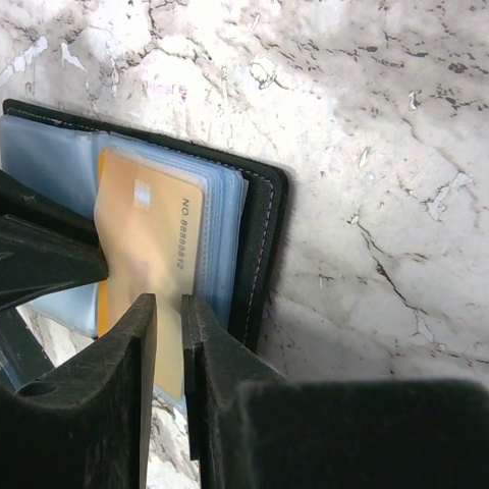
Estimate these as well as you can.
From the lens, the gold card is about 6.1 in away.
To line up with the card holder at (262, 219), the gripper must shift right.
